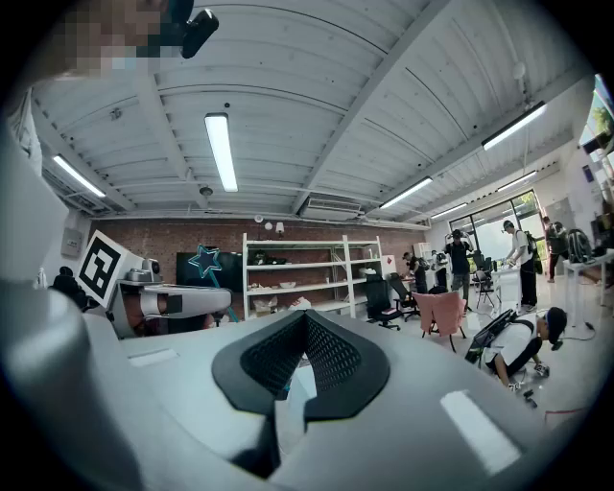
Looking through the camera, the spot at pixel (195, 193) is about 2.14 m away.
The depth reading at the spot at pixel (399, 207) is 3.78 m.
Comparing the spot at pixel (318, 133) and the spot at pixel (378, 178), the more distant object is the spot at pixel (378, 178).
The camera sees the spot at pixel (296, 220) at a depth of 3.31 m.
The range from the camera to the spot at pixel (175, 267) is 2.30 m.
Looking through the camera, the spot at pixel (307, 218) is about 3.38 m away.
